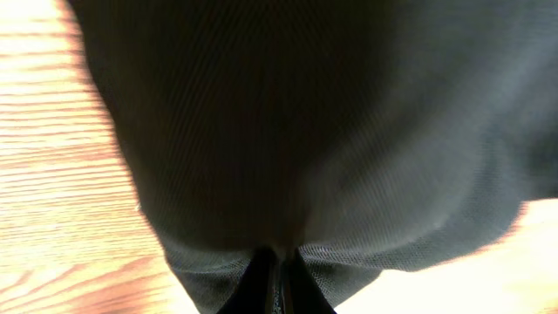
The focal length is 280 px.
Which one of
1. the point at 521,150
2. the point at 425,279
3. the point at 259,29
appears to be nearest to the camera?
the point at 259,29

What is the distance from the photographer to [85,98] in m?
0.12

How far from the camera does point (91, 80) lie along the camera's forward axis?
116mm

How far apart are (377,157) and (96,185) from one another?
0.483 ft

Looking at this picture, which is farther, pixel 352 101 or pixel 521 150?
pixel 521 150

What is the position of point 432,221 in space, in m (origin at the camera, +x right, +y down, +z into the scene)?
(0.098, 0.041, 0.181)

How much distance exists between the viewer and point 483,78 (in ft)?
0.41

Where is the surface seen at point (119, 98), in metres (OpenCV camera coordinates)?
(-0.068, -0.025, 0.119)

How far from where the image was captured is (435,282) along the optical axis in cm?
23.9

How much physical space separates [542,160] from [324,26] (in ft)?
0.50

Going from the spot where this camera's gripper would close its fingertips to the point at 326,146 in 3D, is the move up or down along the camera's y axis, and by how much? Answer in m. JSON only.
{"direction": "up", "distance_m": 0.039}

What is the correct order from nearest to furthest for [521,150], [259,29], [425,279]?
[259,29]
[521,150]
[425,279]

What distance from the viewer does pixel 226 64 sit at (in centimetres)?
11.1

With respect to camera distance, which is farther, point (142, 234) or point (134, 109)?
point (142, 234)

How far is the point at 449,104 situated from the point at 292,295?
116mm

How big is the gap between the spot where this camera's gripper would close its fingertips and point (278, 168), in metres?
0.05

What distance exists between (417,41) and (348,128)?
44 mm

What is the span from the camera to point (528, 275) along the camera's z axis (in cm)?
24.3

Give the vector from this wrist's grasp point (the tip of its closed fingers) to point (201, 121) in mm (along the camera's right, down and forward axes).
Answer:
(-33, -49, 27)

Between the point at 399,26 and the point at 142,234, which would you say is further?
the point at 142,234

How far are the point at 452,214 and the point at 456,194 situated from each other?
0.060 ft

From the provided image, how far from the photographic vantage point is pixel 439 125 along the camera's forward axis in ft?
0.45

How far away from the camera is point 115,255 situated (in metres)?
0.19

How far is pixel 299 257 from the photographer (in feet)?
0.27

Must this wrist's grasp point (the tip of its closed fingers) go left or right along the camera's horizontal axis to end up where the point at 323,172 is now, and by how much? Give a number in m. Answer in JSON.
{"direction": "right", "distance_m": 0.022}

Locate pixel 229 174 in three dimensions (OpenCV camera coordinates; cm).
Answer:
(-2.4, 0.8, 13.6)

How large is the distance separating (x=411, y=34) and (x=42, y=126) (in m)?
0.16
